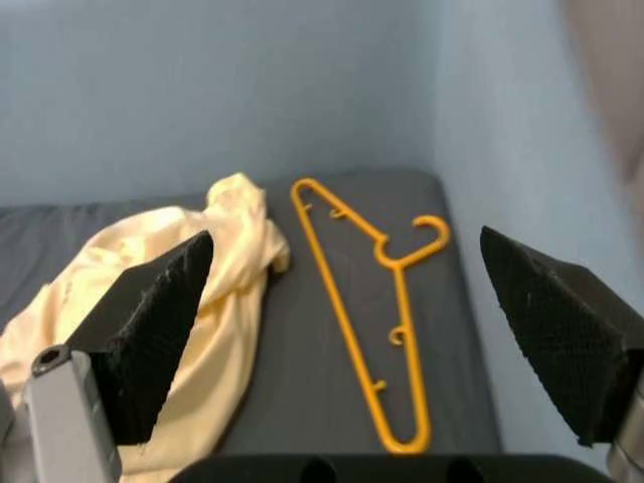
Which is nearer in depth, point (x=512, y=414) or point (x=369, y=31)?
point (x=512, y=414)
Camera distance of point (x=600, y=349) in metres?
0.07
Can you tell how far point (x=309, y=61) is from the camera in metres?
0.61
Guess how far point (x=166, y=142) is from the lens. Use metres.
0.72
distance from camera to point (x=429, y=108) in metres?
0.62
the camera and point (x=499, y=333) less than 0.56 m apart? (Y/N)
Y
